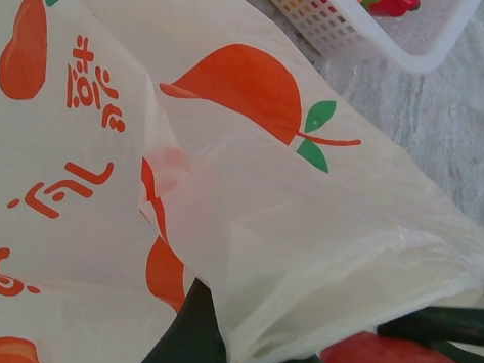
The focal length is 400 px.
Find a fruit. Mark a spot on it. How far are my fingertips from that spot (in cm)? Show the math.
Where the fingertips would meet: pixel (230, 262), depth ≈ 9.6 cm
Fruit: pixel (23, 61), depth ≈ 21.8 cm
Forward = object depth - fingertip depth = 21.8 - 9.6 = 12.2 cm
Right of the fingertips ≈ -11.2 cm
Down from the fingertips ≈ -6.7 cm
Straight-line distance = √(forward² + right² + down²) = √(12.2² + (-11.2)² + (-6.7)²) = 17.9 cm
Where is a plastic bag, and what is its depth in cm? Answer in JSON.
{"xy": [63, 127], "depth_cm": 21.3}
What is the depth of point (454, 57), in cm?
46.8
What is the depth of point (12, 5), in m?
0.224
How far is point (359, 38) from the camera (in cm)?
28.1
